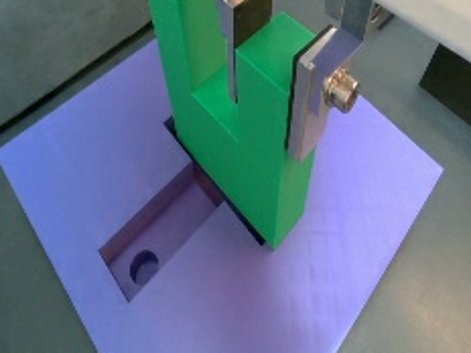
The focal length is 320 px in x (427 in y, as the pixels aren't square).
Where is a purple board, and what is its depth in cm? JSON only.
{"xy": [234, 331], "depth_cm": 18.0}
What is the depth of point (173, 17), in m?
0.165
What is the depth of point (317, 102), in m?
0.117
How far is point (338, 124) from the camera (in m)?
0.248
